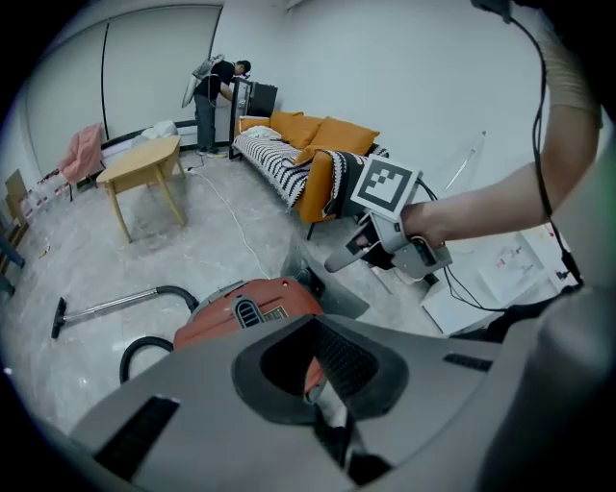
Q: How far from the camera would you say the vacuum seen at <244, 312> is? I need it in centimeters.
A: 17.7 centimeters
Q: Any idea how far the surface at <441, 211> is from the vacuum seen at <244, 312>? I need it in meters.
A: 0.284 meters
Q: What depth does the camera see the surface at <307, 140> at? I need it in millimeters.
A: 1110 millimeters
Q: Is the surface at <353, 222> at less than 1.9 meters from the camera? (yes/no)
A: yes
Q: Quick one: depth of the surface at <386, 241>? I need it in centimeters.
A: 16.3 centimeters
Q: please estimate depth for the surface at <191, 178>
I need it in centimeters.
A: 118.9 centimeters
